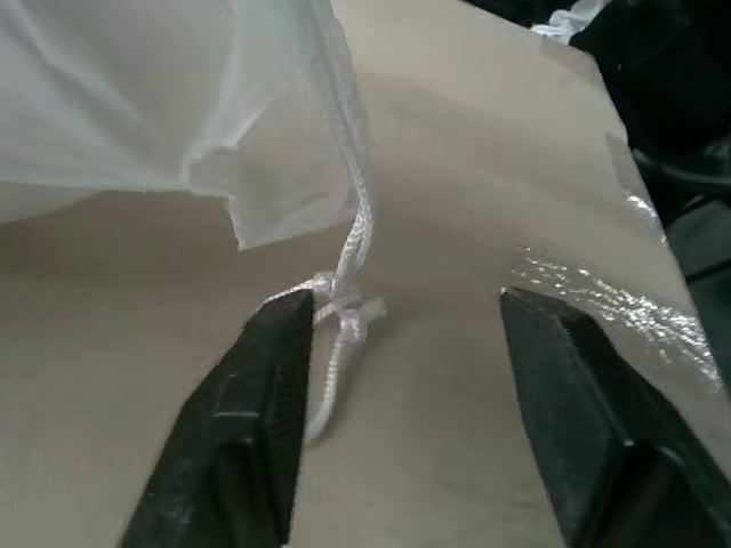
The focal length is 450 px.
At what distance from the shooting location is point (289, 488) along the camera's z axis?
0.070m

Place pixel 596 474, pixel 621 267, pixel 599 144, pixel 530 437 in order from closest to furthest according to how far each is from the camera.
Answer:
pixel 596 474 → pixel 530 437 → pixel 621 267 → pixel 599 144

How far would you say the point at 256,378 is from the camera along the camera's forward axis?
6.7 cm

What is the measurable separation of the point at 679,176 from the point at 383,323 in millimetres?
840

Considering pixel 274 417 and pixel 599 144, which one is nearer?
pixel 274 417

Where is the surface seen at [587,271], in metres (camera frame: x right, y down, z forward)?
(0.107, -0.002, 0.215)

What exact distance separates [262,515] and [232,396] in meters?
0.018

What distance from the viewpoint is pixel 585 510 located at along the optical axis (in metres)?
0.065

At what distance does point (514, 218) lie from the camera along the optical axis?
22.5cm

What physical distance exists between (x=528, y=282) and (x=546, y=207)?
0.068m

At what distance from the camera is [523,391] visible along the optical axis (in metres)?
0.088

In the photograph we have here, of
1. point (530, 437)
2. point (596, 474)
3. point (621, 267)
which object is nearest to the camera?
point (596, 474)

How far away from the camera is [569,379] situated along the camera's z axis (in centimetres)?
6.9

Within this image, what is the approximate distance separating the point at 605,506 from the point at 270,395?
5.0cm

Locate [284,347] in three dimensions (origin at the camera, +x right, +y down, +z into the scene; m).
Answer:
(-0.013, 0.012, 0.074)

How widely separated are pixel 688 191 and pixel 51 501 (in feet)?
3.046

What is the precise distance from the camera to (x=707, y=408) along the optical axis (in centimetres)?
17.9

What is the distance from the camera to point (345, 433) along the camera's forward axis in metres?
0.115

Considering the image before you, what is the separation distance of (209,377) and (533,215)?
203 millimetres

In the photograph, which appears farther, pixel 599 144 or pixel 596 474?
pixel 599 144

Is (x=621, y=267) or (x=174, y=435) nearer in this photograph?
(x=174, y=435)

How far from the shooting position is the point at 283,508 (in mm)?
69

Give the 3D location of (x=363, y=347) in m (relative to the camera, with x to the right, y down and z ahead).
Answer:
(0.000, 0.021, 0.131)
